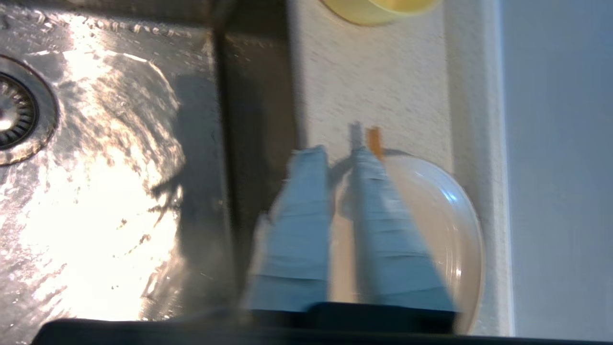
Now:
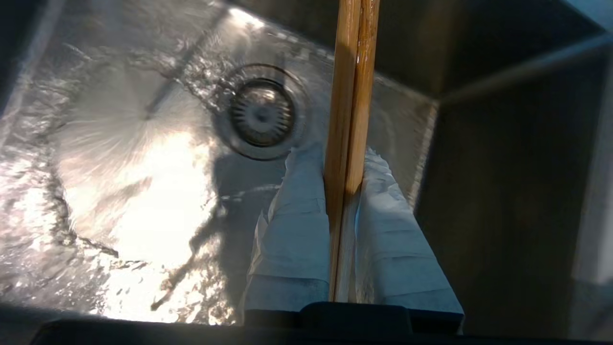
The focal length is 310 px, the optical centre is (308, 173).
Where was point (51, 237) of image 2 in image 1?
out of view
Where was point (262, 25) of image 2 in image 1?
out of view
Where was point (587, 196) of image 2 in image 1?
[291, 99]
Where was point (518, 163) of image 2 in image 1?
[259, 79]
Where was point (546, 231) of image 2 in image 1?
[281, 144]
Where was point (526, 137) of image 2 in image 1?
[258, 49]
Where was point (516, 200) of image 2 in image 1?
[265, 119]
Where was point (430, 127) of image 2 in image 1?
[213, 61]
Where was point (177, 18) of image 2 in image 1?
out of view
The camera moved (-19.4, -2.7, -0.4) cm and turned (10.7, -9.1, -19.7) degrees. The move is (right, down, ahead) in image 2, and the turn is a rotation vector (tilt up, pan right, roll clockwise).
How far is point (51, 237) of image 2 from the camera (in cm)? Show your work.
In image 1: out of view, so can't triangulate
Depth ≈ 30.8 cm
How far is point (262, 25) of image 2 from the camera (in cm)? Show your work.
In image 1: out of view, so can't triangulate
Depth ≈ 38.4 cm
